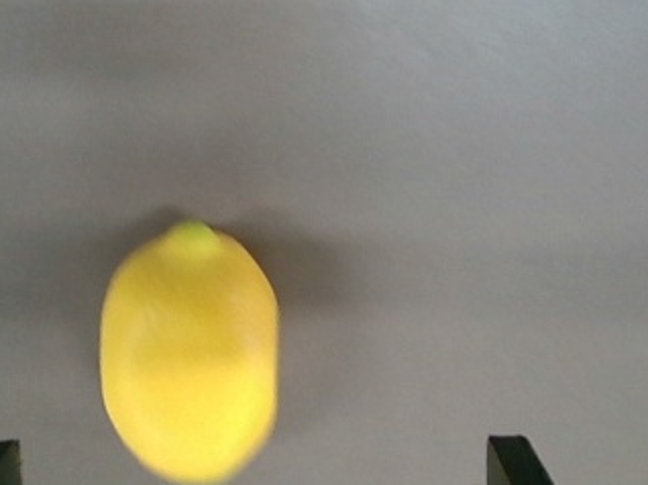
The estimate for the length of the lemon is 9 cm.
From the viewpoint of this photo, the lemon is 25 cm away.
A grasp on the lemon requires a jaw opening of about 6 cm.
